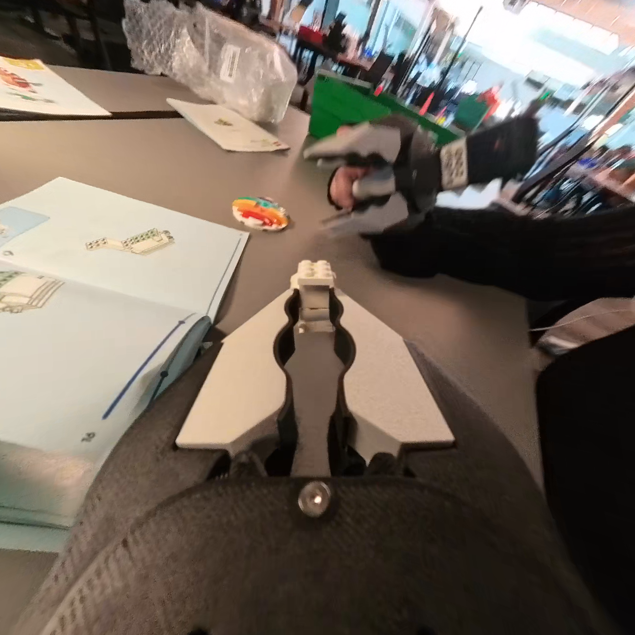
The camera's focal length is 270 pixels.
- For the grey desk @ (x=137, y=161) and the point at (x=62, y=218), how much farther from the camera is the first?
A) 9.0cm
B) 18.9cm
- A
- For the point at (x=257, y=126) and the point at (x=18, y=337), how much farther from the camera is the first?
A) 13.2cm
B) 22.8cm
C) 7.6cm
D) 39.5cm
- D
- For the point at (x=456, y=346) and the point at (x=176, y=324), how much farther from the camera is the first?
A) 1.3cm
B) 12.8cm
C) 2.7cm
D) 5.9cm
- B
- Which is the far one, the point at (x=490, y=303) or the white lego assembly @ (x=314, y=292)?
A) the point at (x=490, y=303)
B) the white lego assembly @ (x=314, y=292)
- A
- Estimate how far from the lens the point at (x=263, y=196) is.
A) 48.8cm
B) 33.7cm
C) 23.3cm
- B
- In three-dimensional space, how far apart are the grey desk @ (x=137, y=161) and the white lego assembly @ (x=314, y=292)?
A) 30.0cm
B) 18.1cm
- A
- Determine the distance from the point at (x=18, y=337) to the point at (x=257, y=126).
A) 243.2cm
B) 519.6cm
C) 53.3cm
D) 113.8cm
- C
